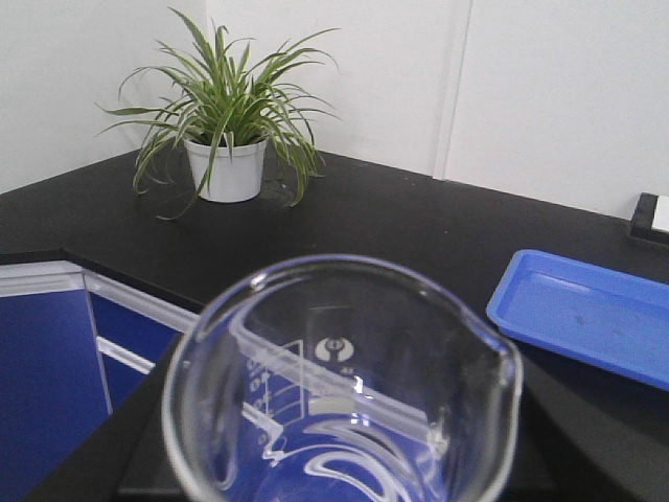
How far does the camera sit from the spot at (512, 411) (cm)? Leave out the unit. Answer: 9.0
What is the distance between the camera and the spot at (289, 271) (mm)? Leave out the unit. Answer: 114
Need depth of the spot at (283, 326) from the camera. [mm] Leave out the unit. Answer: 111
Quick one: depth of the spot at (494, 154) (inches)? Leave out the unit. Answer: 47.7
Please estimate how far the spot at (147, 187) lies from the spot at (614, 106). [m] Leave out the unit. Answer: 1.001
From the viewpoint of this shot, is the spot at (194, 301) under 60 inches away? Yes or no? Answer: Yes.
